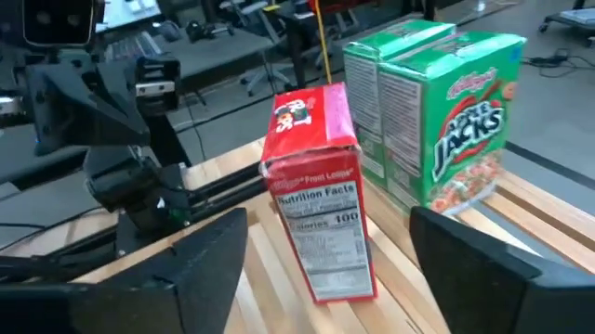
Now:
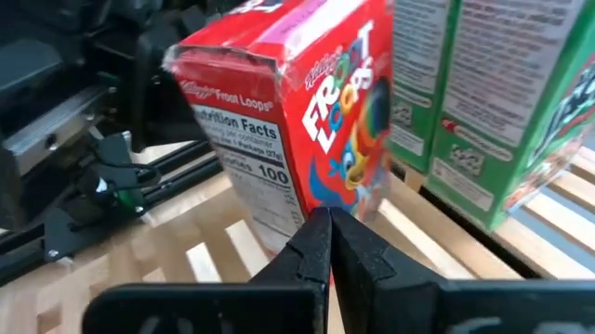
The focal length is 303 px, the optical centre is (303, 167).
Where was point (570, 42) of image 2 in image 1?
[422, 106]
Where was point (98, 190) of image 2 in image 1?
[158, 206]
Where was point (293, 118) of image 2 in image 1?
moved
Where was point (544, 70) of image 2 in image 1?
[417, 121]
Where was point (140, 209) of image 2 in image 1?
[188, 223]
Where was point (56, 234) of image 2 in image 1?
[124, 238]
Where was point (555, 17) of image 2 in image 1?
[413, 94]
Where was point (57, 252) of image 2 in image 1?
[124, 252]
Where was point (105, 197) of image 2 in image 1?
[163, 212]
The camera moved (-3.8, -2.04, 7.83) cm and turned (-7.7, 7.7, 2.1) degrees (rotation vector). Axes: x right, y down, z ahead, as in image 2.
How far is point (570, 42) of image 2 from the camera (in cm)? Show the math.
In image 1: (422, 106)
Lens distortion: small
With the camera's turn undone = (422, 106) rotated by (7.7, -7.7, -2.1) degrees = (378, 62)
Shift in x = 378 − 570 = -192 px
Pixels from centre = 378 − 303 = 75 px
Depth = (focal length × move right − pixels from centre × move ahead) / shift = (303 × (-3.8) − 75 × 7.83) / (-192) = (-1151.4 − 587.25) / (-192) = -1738.65 / (-192) = 9.1 cm
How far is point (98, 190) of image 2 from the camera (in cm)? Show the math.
In image 1: (158, 206)
Lens distortion: small
With the camera's turn undone = (158, 206) rotated by (7.7, -7.7, -2.1) degrees = (107, 173)
Shift in y = 173 − 190 = -17 px
Pixels from centre = 173 − 167 = 6 px
Depth = (focal length × move down − pixels from centre × move ahead) / shift = (303 × (-2.04) − 6 × 7.83) / (-17) = (-618.12 − 46.98) / (-17) = -665.1 / (-17) = 39.1 cm
